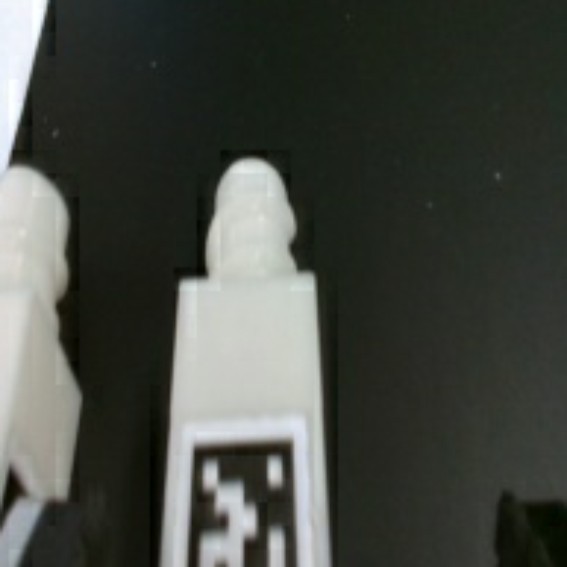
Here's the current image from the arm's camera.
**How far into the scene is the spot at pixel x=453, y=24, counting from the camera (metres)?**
about 0.179 m

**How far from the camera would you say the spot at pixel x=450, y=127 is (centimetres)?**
about 16.0 cm

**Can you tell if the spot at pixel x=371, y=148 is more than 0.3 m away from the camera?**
nope

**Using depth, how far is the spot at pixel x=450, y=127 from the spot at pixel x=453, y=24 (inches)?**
about 1.3 in

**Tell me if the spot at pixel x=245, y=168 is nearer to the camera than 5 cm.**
nope

